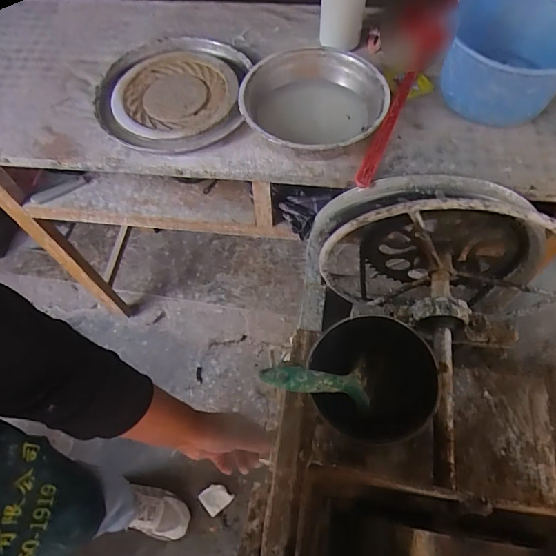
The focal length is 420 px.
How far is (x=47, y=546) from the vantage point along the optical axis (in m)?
0.625

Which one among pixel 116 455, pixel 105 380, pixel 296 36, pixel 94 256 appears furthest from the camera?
pixel 94 256

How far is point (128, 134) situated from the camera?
58.7cm

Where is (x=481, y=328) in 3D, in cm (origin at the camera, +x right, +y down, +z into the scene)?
(24.5, 6.0, 51.0)

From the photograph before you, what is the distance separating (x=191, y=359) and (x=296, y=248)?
18.07 inches

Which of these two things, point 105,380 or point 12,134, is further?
point 12,134

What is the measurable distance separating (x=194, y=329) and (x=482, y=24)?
100.2 centimetres

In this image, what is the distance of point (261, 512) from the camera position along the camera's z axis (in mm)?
575

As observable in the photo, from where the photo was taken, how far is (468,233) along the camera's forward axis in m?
0.496

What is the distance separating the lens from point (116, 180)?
0.774 metres

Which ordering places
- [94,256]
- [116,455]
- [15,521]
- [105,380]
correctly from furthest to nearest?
1. [94,256]
2. [116,455]
3. [15,521]
4. [105,380]

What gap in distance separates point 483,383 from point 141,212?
0.600 metres

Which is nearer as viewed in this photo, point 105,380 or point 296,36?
point 105,380

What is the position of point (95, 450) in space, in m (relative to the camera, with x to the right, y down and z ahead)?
(-0.478, 0.453, 1.109)

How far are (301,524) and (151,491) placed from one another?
716 millimetres

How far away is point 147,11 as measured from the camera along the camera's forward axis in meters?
0.719

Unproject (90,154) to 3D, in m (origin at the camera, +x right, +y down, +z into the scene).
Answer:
(-0.264, -0.173, 0.595)

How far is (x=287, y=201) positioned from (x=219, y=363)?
68.5 cm

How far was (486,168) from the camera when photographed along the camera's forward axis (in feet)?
1.876

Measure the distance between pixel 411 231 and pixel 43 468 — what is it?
58.8cm

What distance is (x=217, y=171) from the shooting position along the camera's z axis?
0.577m

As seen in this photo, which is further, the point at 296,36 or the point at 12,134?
the point at 296,36

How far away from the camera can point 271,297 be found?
1284 mm
